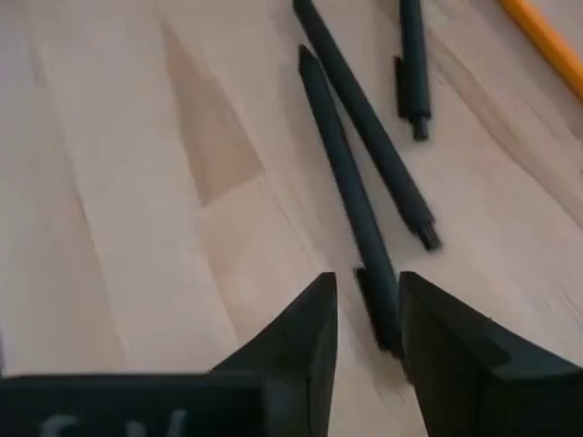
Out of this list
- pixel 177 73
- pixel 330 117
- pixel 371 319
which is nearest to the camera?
pixel 371 319

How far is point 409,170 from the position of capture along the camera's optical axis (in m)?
0.149

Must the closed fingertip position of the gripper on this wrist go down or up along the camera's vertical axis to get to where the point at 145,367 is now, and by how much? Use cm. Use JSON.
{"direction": "down", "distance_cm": 3.8}

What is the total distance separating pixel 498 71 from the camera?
15.1 centimetres

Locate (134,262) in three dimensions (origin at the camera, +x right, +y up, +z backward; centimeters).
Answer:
(-6.5, -1.8, -17.3)

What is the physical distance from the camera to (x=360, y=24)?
179 mm

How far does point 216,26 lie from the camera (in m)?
0.205

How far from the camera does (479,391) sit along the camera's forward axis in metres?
0.057

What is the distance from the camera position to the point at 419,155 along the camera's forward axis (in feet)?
0.490

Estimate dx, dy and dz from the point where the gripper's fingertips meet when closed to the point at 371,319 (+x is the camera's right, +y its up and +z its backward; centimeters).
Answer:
(0.5, -1.6, -2.8)

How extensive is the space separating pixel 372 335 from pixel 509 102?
10.3 cm

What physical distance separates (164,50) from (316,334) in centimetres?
18.9

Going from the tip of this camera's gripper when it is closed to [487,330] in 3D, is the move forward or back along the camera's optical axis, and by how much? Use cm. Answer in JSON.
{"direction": "back", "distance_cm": 4.0}

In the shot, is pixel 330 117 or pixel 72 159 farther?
pixel 72 159

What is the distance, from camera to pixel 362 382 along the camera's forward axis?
130 millimetres

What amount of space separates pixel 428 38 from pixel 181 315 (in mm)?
154

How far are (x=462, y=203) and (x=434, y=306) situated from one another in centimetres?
7.2

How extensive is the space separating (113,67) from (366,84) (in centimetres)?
13.6

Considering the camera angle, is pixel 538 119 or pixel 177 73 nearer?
pixel 538 119

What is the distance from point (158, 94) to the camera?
0.201m

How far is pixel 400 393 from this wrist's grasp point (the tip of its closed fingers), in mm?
44

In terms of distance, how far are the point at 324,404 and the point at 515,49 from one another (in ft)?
0.506

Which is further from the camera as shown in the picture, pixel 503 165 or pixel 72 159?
pixel 72 159

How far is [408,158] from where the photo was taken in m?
0.150

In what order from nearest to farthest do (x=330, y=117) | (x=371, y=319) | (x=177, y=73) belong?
(x=371, y=319), (x=330, y=117), (x=177, y=73)

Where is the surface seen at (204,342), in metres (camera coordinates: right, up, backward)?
(-0.032, -0.046, -0.152)

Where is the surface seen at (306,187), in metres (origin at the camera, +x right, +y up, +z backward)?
(0.007, 0.012, -0.160)
